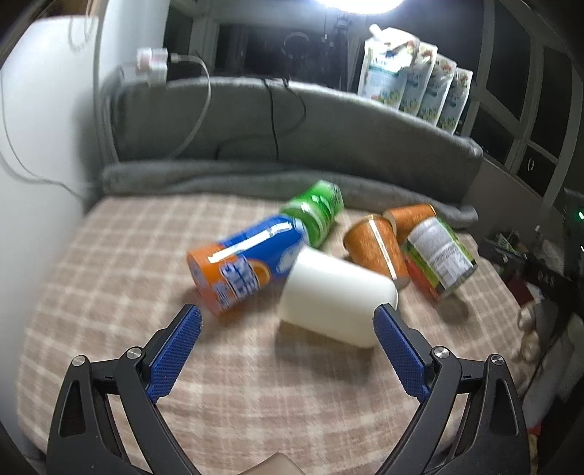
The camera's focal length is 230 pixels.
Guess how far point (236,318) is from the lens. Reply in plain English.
I'd estimate 8.2 inches.

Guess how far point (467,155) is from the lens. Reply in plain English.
I'd estimate 14.4 inches.

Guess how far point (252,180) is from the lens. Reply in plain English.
I'd estimate 14.3 inches.

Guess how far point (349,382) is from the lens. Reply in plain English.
I'd estimate 6.8 inches.

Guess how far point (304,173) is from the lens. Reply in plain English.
I'd estimate 14.8 inches.

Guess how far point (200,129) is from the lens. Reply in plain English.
I'd estimate 13.1 inches.

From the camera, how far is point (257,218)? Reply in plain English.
Depth: 13.3 inches.

